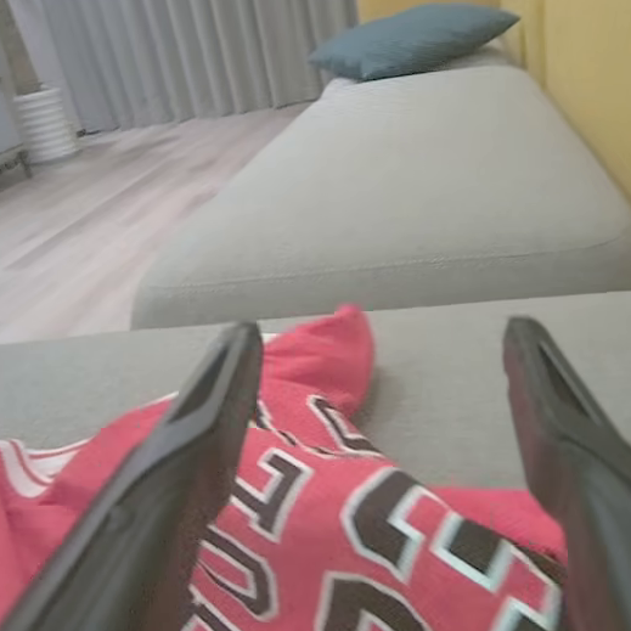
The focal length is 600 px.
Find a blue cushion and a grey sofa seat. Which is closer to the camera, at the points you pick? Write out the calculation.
Blue cushion: at (403, 44), depth ~ 155.6 cm
Grey sofa seat: at (429, 196), depth ~ 65.5 cm
Compare the depths: 65.5 < 155.6
Closer to the camera: grey sofa seat
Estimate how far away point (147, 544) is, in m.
0.072
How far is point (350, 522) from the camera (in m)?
0.181
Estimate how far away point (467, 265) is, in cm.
56.6
